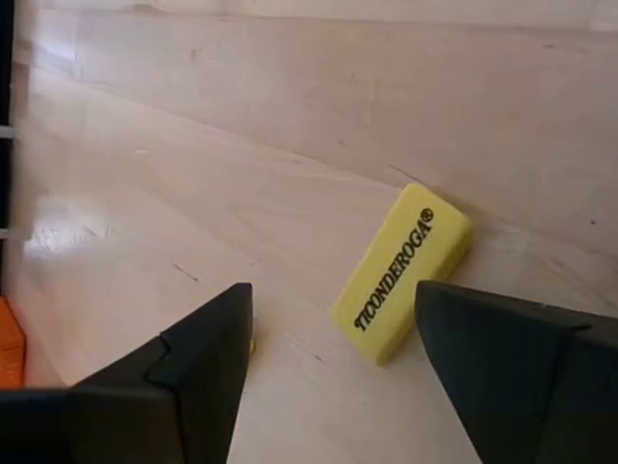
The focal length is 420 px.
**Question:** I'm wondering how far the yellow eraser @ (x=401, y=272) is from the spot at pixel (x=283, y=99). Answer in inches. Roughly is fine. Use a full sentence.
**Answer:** The Euclidean distance from the spot at pixel (x=283, y=99) to the yellow eraser @ (x=401, y=272) measures 3 in.

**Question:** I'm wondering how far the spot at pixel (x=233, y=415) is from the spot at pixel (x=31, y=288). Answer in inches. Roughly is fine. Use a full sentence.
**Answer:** The Euclidean distance from the spot at pixel (x=31, y=288) to the spot at pixel (x=233, y=415) measures 15 in.

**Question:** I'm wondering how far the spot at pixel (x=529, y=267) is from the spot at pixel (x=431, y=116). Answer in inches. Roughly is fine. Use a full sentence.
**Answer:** The Euclidean distance from the spot at pixel (x=431, y=116) to the spot at pixel (x=529, y=267) measures 2 in.

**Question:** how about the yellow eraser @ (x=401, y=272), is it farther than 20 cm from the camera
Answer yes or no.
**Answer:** No

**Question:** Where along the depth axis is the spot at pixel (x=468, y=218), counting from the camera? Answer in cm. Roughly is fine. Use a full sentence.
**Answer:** The spot at pixel (x=468, y=218) appears at a camera distance of 11 cm.

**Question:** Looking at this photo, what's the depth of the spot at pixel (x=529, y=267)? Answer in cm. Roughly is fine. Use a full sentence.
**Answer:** Relative to the camera, the spot at pixel (x=529, y=267) sits at a depth of 11 cm.

